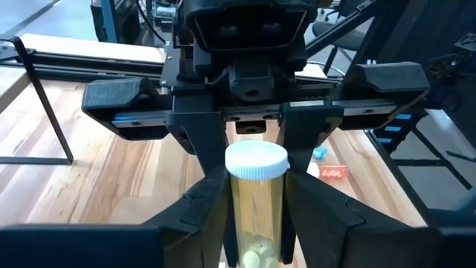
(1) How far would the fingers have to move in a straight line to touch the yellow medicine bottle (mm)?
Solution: 17 mm.
